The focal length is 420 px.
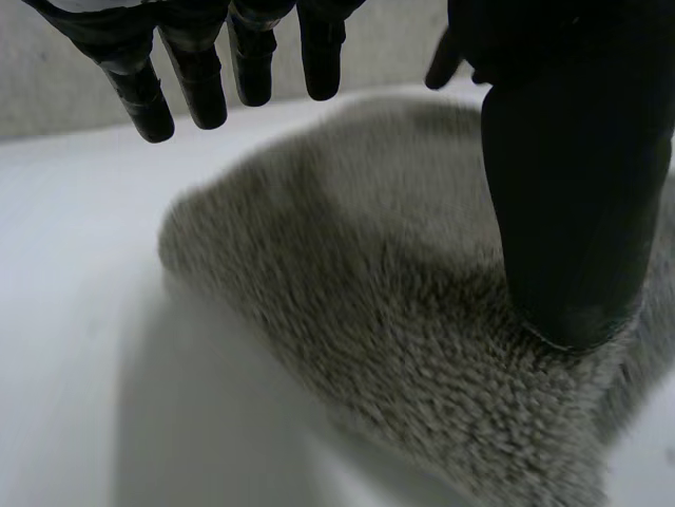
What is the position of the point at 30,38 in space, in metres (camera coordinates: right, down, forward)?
(-0.397, -0.281, 0.529)

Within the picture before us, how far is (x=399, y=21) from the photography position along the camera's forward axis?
71.5 cm

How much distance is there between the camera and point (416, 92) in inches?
28.76

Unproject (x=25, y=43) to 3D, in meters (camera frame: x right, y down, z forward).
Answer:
(-0.402, -0.274, 0.529)

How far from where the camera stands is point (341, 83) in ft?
2.373

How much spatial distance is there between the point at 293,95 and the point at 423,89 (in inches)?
9.37

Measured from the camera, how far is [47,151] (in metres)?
0.518

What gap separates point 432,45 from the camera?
761mm

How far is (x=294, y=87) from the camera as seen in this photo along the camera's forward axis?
69.2 centimetres

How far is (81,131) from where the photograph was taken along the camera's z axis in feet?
1.930

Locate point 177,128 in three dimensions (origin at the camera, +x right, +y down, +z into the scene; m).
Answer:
(-0.219, -0.176, 0.562)

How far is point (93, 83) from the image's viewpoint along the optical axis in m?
0.576

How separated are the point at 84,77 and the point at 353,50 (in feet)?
1.362

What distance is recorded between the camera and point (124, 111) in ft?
1.985
